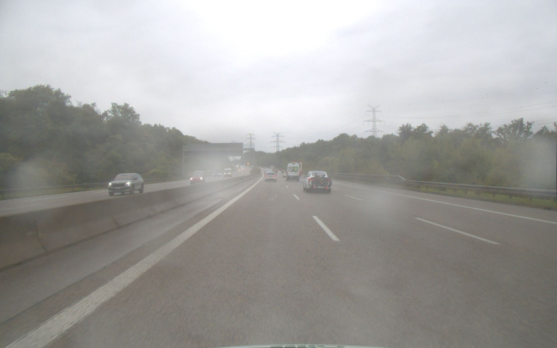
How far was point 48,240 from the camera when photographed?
8904 mm

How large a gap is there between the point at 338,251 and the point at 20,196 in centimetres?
3928

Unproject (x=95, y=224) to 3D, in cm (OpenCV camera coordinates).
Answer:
(-454, 123, 1137)

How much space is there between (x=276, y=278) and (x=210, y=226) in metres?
6.36

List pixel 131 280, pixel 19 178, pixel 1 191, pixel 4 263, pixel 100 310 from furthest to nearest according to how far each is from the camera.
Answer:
pixel 19 178
pixel 1 191
pixel 4 263
pixel 131 280
pixel 100 310

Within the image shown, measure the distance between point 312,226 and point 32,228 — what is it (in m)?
7.27

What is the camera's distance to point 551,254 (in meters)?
8.90

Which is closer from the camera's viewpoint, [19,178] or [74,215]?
[74,215]

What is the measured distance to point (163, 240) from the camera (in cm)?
1049

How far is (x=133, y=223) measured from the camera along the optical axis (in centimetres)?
1396

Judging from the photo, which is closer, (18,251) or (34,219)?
(18,251)

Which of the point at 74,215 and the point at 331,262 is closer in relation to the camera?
the point at 331,262

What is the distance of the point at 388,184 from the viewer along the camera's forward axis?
165 feet

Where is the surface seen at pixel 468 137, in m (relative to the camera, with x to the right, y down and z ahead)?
(18.09, -3.10, 45.61)

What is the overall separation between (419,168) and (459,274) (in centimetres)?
5116

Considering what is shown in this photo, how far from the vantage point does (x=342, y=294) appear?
5878 mm

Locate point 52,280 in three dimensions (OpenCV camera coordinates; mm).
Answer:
(-3255, 1467, 6600)

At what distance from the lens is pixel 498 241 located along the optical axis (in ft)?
34.7

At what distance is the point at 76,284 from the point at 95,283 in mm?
239

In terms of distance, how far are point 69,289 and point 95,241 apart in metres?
4.71

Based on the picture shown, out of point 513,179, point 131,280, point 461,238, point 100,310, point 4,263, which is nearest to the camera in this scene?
point 100,310

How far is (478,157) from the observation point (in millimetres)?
46058

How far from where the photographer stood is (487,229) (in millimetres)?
12671
